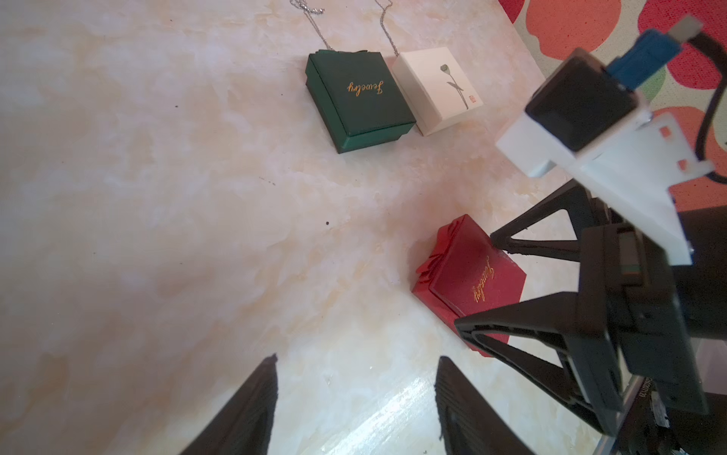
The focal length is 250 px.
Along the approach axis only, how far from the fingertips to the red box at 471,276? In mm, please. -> 112 mm ahead.
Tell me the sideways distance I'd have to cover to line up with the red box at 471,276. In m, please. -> Approximately 0.096 m to the right.
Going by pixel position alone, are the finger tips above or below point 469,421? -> In the image, the finger tips are above point 469,421.
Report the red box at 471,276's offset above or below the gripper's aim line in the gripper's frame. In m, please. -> Go 0.049 m down.
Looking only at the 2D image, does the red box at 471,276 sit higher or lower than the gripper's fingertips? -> The red box at 471,276 is higher in the 2D image.
